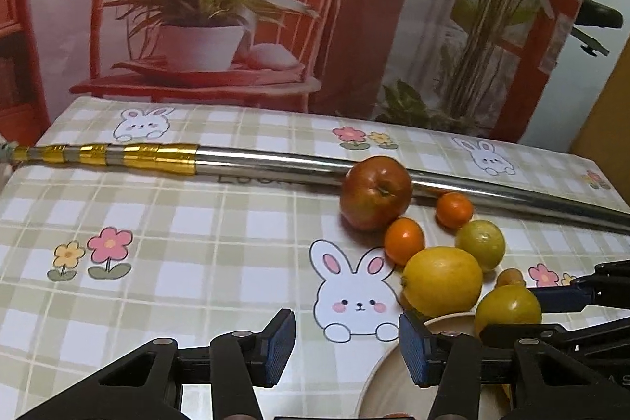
If you scatter-plot the objects' pixel coordinates on matplotlib's default y-up axes without inverting them, which of the apple or the lemon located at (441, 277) is plotted higher?
=> The lemon
Sliding a ruler held flat across the picture from its bottom edge upward, which of the lemon or the apple does the ruler reach first?
=> The lemon
If I flick the lemon sideways toward whichever left-or-right border of the image is closest, does it go left or right?
=> Right
In normalised coordinates running from -1 at the left edge to +1 at the right edge, is the lemon's horizontal coordinate negative or positive?
=> Positive
